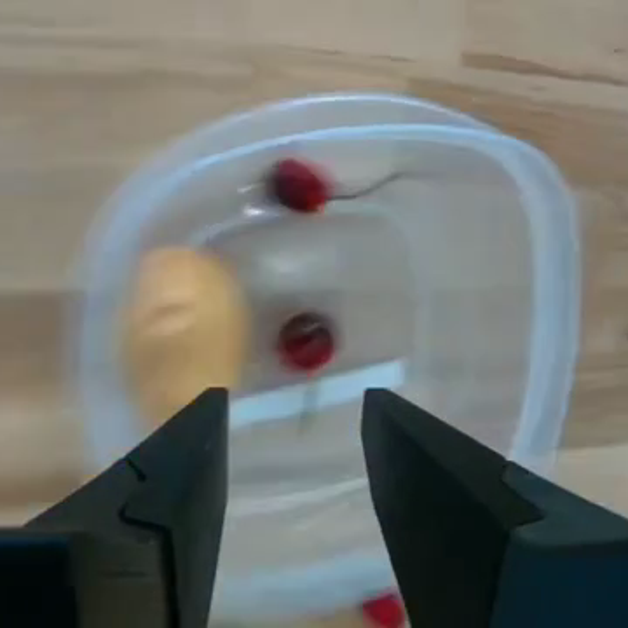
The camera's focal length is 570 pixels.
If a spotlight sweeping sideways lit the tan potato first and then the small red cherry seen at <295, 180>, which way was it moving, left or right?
right

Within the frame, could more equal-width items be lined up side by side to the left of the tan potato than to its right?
no

